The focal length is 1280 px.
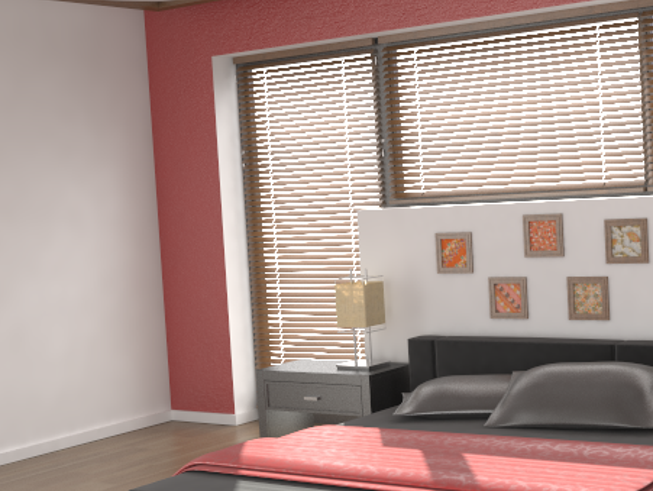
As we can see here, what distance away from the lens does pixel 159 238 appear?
759 centimetres

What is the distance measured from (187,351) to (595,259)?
8.84ft

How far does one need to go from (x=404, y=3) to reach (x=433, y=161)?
0.81 metres

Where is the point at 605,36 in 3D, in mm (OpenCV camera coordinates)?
(1306, -973, 6047)

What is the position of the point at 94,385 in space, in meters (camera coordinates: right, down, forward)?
(-1.30, 0.79, 7.15)

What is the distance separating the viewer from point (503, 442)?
4.75 m

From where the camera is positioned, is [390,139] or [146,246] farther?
[146,246]

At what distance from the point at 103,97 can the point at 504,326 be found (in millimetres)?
2674

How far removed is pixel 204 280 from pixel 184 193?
519 millimetres

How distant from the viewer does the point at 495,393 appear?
545 centimetres

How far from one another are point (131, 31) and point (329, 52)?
1233 mm

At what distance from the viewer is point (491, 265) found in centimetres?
618

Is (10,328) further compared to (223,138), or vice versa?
(223,138)

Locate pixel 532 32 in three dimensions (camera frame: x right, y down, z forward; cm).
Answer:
(101, -104, 634)

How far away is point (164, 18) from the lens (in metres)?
7.44

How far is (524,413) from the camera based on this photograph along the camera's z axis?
16.9ft

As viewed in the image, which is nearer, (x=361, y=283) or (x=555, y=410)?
(x=555, y=410)

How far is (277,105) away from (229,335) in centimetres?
134

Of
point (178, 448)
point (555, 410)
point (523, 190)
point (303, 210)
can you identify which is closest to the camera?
point (555, 410)

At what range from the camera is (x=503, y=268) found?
20.2 ft

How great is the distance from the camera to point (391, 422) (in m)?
5.48

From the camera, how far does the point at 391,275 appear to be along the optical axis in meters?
6.52

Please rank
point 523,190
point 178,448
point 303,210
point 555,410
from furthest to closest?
point 303,210 > point 178,448 > point 523,190 > point 555,410
